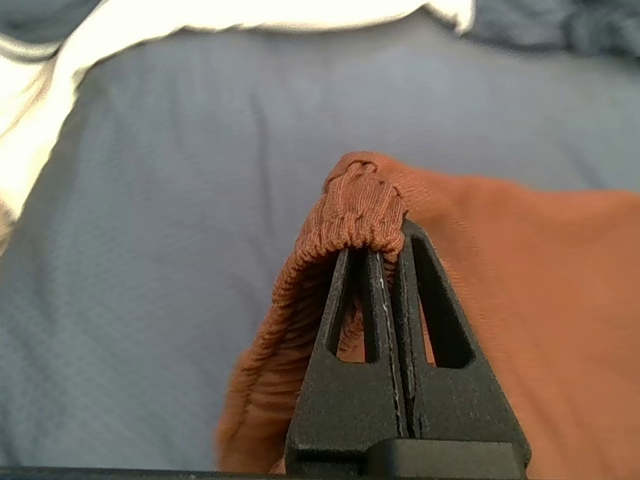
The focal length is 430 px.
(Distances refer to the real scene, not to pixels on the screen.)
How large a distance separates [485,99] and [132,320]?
0.464 m

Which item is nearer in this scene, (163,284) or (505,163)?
(163,284)

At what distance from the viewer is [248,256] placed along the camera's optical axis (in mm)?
346

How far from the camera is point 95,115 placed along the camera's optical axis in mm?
388

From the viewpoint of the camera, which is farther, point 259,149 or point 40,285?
point 259,149

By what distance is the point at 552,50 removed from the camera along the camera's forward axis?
2.054 ft

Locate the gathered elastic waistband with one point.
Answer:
[362,207]

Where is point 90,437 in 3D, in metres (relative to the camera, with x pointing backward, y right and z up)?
(-0.256, -0.132, -0.114)

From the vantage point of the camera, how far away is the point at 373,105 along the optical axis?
467 millimetres

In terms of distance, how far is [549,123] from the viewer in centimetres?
54.1

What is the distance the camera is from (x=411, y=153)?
447 mm

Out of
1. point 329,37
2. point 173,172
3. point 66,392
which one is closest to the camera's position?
point 66,392

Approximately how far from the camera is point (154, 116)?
39.3 cm

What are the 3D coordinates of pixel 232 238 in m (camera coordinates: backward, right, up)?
(-0.351, -0.069, 0.001)

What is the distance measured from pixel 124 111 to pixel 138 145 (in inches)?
1.62

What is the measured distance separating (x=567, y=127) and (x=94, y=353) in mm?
580

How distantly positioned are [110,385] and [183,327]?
5.5 cm

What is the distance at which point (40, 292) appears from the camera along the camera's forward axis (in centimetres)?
30.3
